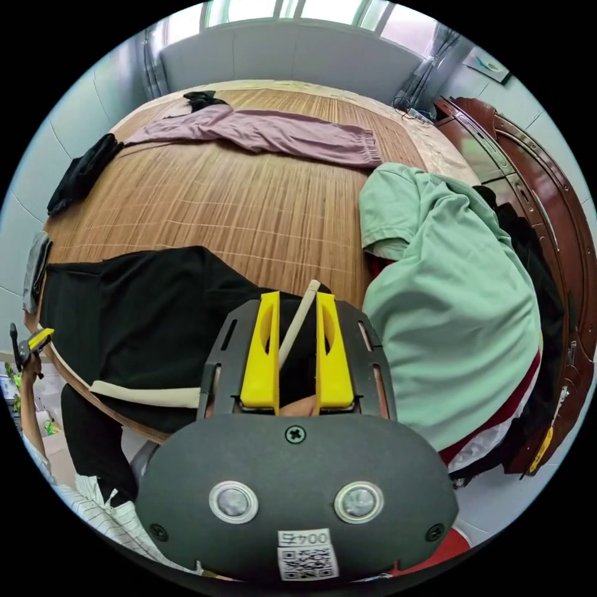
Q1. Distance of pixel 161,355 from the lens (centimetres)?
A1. 23.8 cm

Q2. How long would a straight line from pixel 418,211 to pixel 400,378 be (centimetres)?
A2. 30.8 cm

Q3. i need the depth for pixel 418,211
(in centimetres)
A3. 26.6 cm

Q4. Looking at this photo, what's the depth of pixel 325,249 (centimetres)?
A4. 32.4 cm

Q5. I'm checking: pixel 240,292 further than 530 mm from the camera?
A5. no

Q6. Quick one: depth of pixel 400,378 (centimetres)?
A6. 21.2 cm

